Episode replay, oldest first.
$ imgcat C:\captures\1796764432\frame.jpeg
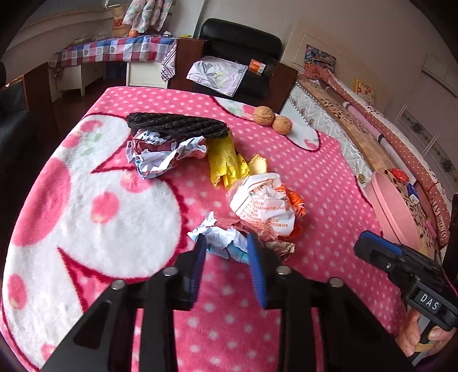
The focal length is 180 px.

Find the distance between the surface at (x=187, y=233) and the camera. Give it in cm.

14.3 cm

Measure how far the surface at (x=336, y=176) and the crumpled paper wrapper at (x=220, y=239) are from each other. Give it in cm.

26.6 cm

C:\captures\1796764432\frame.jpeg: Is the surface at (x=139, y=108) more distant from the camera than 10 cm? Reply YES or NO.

YES

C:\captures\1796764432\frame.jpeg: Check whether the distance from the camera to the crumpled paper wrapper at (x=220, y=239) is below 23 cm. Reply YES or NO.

YES

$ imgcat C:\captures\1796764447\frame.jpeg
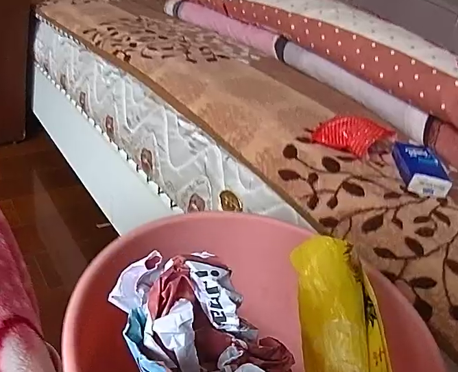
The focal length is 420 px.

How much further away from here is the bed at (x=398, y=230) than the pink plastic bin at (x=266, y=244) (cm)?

9.3 cm

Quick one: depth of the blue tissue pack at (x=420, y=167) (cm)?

45.4 cm

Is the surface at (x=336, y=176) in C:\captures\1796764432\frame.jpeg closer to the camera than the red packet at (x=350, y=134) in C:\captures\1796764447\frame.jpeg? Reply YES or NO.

YES

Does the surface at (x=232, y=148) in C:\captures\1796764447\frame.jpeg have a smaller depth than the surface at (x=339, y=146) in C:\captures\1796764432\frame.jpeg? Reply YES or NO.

NO

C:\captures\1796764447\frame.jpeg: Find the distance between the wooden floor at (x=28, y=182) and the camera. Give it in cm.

113.7 cm

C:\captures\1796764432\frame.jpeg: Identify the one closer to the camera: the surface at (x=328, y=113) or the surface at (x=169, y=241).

the surface at (x=169, y=241)

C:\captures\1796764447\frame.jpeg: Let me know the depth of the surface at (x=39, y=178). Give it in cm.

116.4 cm

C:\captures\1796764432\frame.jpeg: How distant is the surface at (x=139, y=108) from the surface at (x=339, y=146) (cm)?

43.1 cm

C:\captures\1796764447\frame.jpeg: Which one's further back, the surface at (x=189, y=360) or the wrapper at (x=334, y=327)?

the wrapper at (x=334, y=327)

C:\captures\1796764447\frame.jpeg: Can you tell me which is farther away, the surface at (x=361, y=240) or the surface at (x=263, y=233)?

the surface at (x=361, y=240)

